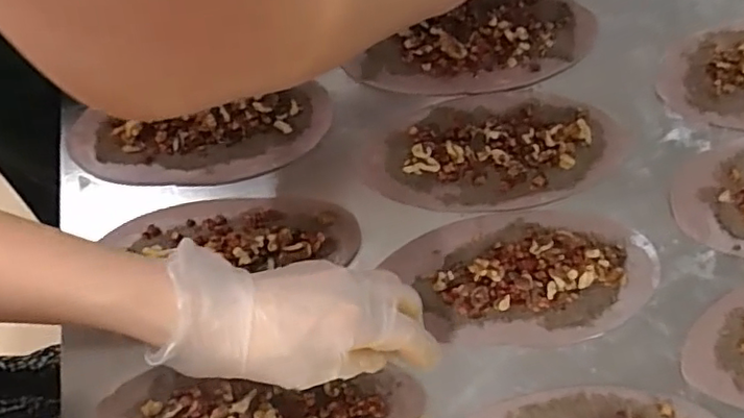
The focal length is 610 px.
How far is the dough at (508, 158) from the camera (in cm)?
43.2
